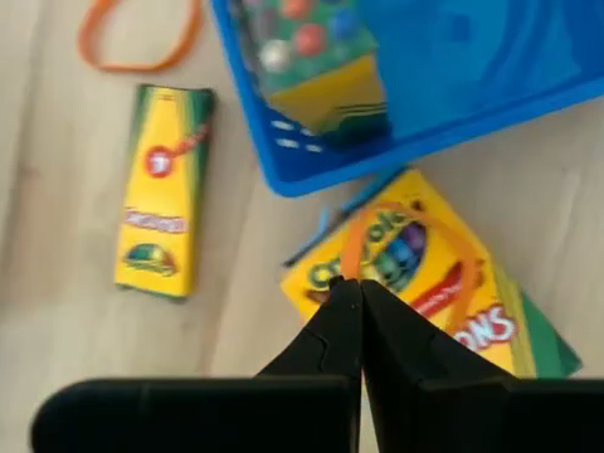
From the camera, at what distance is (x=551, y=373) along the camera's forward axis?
0.473 feet

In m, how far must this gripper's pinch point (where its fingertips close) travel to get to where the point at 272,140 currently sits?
0.064

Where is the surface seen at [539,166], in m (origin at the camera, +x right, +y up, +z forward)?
(0.100, 0.025, 0.166)

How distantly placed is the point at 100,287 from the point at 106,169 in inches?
2.48

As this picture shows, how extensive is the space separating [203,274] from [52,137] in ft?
0.370

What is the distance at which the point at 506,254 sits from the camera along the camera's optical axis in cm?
17.0

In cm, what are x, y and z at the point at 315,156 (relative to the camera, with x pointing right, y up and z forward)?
(0.5, 2.6, 15.5)

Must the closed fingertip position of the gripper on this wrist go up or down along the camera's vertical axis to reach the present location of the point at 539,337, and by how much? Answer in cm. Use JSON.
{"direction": "down", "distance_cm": 2.1}

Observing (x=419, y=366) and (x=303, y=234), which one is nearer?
(x=419, y=366)

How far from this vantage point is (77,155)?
0.222m

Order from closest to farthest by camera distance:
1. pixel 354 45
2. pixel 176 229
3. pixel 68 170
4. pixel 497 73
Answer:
pixel 354 45 → pixel 497 73 → pixel 176 229 → pixel 68 170

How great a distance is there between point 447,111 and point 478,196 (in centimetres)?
3.9

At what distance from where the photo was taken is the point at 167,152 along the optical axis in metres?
0.192

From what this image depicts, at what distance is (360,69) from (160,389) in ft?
0.258

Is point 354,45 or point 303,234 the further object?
point 303,234

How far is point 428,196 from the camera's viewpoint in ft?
0.515

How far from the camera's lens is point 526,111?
0.115 meters

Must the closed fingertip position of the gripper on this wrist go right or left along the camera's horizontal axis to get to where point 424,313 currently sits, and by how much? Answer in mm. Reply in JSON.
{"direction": "right", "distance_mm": 31}

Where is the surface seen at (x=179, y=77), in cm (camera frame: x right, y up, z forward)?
(-6.0, 7.4, 20.4)

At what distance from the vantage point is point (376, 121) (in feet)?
0.470

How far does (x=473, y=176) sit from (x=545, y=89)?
0.145 ft

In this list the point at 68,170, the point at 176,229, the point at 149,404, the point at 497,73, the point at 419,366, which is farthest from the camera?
the point at 68,170

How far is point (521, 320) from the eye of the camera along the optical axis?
14.6cm

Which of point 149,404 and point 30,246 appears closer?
point 149,404

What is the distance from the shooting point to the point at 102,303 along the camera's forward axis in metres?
0.223

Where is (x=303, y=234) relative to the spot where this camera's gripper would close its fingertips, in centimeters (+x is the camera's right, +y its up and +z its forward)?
(-1.5, 1.6, 8.4)

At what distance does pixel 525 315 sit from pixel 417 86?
10.4cm
